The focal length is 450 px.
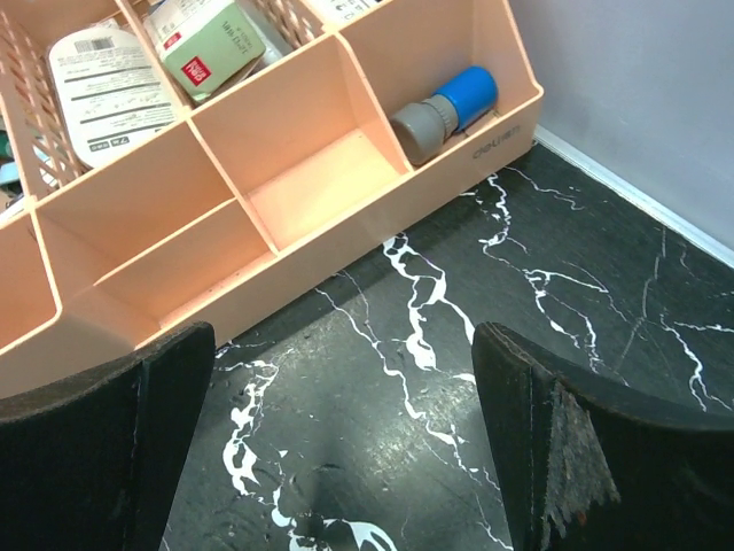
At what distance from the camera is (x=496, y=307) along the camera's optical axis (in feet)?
0.767

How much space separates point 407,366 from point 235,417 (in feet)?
0.306

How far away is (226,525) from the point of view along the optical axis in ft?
0.698

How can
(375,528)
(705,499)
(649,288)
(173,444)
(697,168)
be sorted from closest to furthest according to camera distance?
(705,499), (173,444), (375,528), (649,288), (697,168)

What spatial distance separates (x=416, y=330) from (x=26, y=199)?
0.193 m

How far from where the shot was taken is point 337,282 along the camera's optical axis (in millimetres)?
255

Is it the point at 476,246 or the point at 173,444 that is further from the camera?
the point at 476,246

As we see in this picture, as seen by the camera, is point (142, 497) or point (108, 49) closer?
point (142, 497)

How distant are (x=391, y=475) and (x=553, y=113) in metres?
0.251

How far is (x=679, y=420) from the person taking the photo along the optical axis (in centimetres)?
6.4

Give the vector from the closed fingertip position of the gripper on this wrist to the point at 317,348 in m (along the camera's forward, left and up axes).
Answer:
(0.092, 0.019, -0.020)

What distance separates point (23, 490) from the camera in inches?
2.53

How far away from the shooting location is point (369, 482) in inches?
8.26

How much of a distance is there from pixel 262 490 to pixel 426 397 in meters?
0.091

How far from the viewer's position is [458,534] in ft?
0.639

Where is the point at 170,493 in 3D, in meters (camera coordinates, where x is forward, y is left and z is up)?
(0.114, 0.050, -0.054)

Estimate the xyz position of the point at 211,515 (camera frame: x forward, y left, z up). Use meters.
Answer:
(0.216, 0.075, -0.114)

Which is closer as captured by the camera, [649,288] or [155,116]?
[649,288]

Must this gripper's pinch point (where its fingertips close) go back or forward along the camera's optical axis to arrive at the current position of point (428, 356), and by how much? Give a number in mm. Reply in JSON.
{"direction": "forward", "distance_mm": 80}

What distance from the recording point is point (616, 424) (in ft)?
0.223

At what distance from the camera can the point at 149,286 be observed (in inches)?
8.97

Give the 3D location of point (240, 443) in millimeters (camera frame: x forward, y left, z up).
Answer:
(228, 65, -83)

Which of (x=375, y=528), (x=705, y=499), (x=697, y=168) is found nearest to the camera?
(x=705, y=499)

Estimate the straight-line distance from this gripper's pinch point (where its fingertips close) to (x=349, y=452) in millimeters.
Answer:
95

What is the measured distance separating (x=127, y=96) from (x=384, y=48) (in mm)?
203

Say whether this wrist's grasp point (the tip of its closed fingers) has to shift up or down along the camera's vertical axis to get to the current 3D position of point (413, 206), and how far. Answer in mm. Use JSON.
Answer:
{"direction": "up", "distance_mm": 57}
